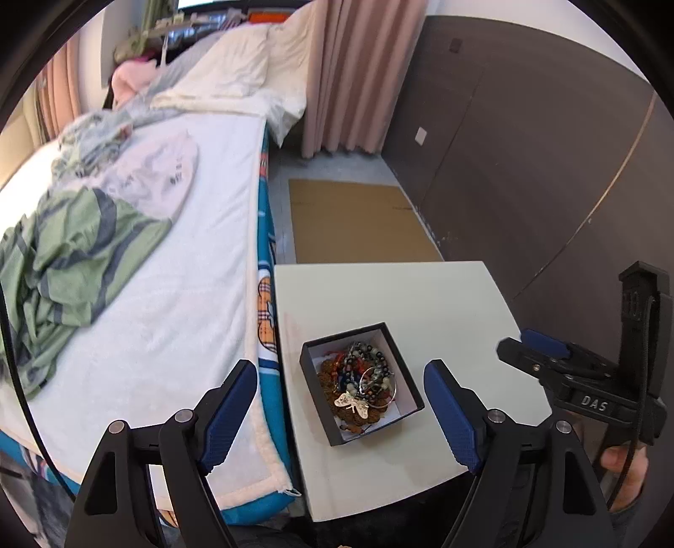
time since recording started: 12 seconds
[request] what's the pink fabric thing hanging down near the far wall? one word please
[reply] curtain
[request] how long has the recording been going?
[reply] it's been going for 12 seconds.
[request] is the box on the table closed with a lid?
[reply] no, it's open
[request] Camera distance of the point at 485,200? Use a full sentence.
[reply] The point at 485,200 sits 878 millimeters from the camera.
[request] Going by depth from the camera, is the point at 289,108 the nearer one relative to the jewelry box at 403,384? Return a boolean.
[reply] False
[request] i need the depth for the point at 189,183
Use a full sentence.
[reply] The photo places the point at 189,183 at a depth of 473 millimeters.
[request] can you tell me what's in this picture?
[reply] a gripper is held over a pale table with an open box of beads and jewelry, next to a bed with a white sheet and a rumpled green striped cloth, with a pink curtain and a dark wall behind.
